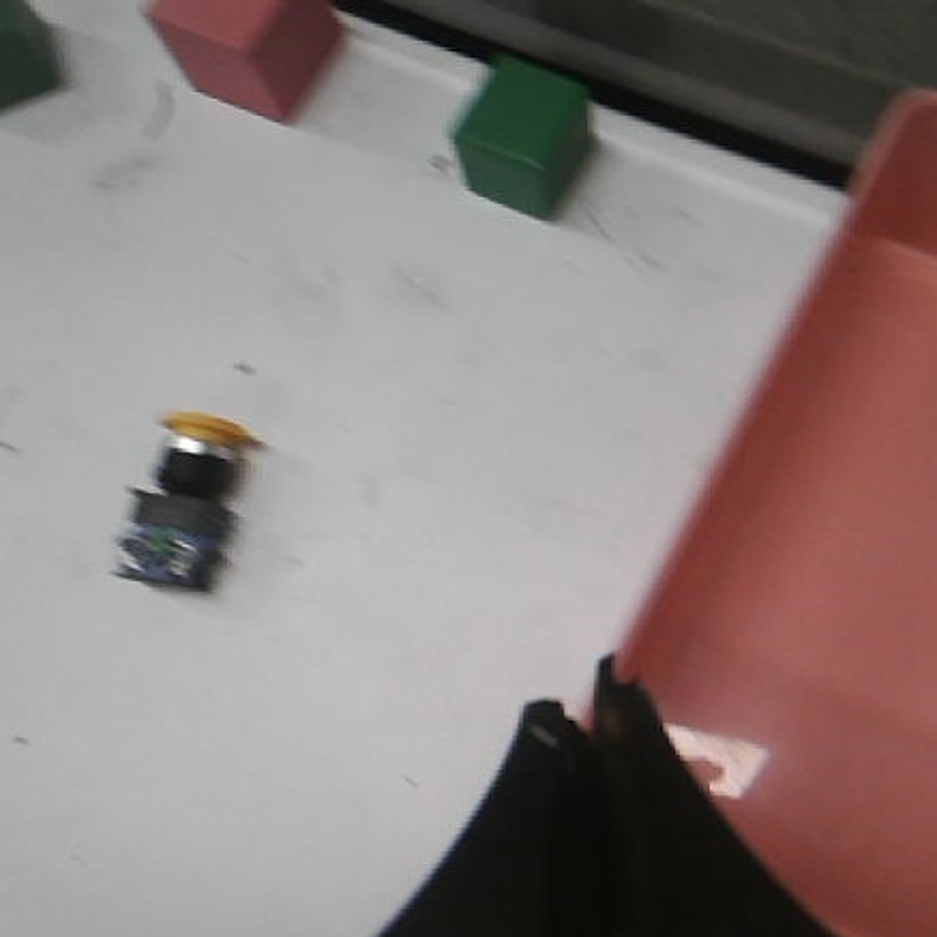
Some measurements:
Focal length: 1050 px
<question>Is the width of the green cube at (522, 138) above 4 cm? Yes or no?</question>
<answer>yes</answer>
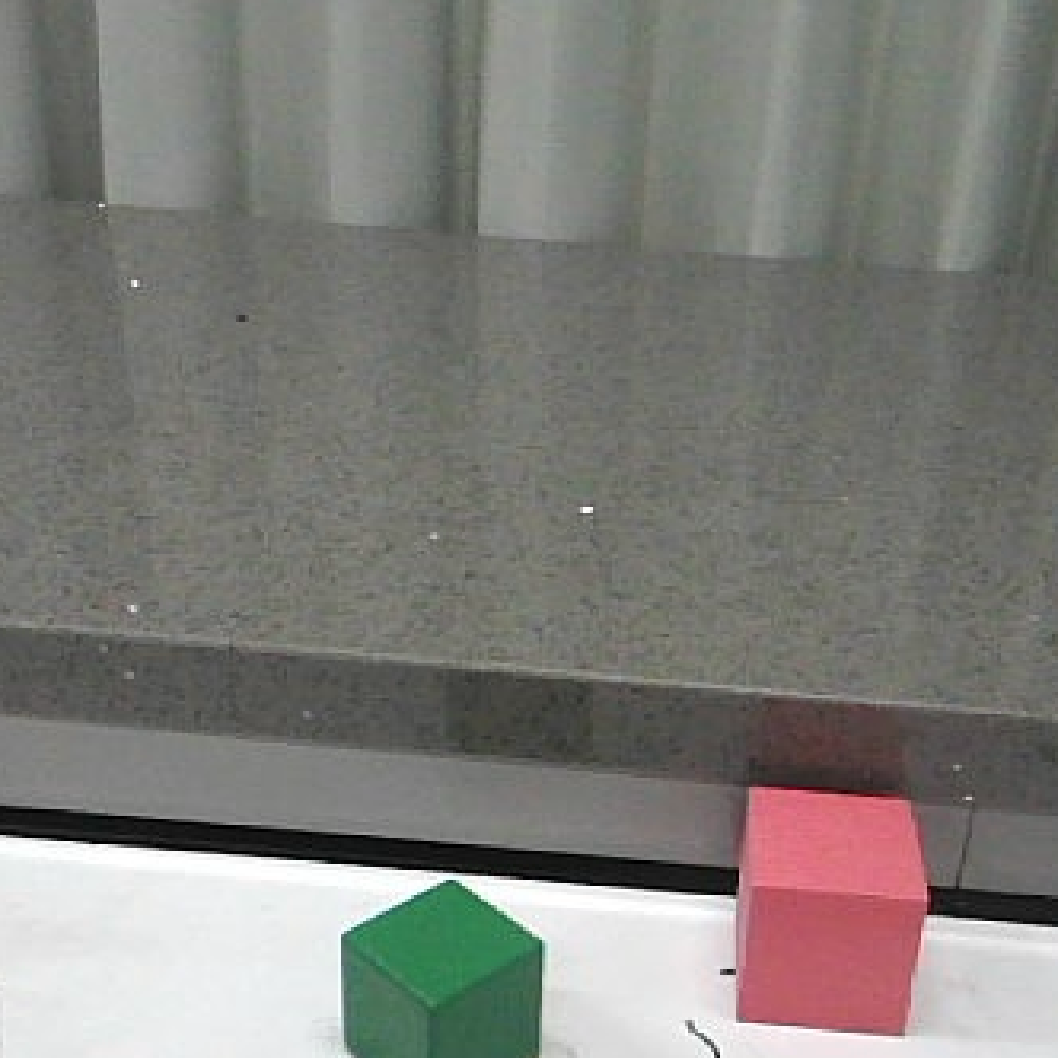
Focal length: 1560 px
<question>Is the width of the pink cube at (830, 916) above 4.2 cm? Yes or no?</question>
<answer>yes</answer>
